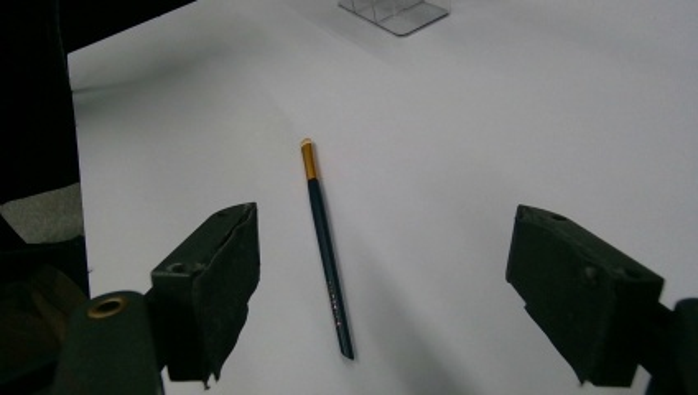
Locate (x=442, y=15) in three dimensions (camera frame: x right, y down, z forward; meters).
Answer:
(0.087, -0.169, 0.328)

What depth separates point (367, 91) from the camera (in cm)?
28.0

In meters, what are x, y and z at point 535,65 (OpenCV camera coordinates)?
(0.136, -0.097, 0.257)

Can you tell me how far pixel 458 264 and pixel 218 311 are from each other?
12.8cm

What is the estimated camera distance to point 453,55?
28.6 centimetres

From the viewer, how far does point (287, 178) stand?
238 millimetres

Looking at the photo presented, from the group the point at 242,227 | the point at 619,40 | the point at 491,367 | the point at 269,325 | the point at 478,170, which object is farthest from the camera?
the point at 619,40

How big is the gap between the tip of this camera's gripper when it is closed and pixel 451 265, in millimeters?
78

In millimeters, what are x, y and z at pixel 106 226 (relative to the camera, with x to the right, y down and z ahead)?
(-168, 19, 247)

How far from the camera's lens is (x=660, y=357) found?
0.06 meters

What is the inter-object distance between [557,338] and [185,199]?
0.767ft

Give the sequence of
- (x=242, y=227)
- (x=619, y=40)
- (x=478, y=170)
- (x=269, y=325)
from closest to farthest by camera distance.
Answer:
(x=242, y=227), (x=269, y=325), (x=478, y=170), (x=619, y=40)

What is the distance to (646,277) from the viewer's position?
6.4 centimetres

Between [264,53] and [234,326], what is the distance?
1.103ft

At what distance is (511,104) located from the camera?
236mm

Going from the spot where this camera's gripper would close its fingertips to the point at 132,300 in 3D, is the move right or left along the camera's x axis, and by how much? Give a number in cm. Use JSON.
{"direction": "left", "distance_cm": 4.9}

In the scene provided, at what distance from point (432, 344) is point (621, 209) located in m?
0.11

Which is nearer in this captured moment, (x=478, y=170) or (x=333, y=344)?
(x=333, y=344)

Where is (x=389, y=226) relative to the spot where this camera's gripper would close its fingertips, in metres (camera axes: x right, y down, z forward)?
(0.014, 0.007, 0.084)

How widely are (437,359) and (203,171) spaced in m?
0.20

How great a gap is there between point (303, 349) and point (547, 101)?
21.1cm

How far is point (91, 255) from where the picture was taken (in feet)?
0.76

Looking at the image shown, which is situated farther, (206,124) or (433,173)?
(206,124)

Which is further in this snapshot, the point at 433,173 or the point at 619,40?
the point at 619,40

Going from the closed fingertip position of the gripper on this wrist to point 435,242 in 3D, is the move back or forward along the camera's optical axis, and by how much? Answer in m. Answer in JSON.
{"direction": "forward", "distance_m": 0.072}

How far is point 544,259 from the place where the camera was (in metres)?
0.08

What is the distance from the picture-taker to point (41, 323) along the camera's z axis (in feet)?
1.01
